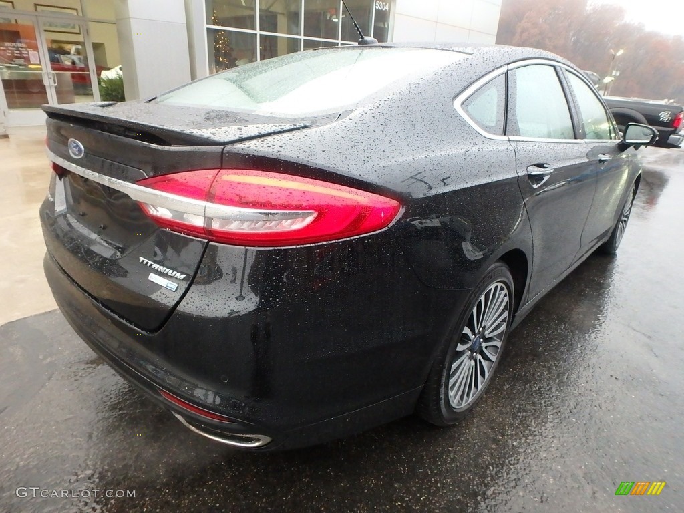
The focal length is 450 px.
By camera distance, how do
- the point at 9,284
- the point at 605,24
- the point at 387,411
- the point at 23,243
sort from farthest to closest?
1. the point at 605,24
2. the point at 23,243
3. the point at 9,284
4. the point at 387,411

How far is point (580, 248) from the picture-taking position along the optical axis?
3.06 meters

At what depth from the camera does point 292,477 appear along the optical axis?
1785 mm

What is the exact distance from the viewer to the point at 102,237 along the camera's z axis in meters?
1.57

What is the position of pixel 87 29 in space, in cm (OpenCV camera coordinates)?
(-648, -577, 1145)

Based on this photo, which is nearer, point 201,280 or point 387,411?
point 201,280

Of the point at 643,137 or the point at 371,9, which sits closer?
the point at 643,137

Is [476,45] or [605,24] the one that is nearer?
[476,45]

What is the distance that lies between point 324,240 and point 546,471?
144cm

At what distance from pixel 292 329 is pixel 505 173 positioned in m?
1.16

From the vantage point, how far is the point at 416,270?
4.87 feet

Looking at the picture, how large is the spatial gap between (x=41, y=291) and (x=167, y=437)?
182 cm

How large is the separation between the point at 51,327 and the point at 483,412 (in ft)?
8.24

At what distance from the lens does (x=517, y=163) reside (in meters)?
1.97

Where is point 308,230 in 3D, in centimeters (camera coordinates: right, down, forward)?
(-9, -7, 125)

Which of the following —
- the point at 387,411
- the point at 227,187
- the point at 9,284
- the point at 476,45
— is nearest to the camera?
the point at 227,187

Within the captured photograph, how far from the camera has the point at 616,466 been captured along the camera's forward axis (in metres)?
1.92

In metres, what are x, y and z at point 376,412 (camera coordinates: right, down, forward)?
(0.12, 0.56, 1.61)

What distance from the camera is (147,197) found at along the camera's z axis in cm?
131

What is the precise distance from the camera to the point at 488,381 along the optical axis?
2.24 meters

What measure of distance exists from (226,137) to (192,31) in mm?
8914

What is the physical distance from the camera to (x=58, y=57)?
36.8 feet

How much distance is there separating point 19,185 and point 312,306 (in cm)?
581
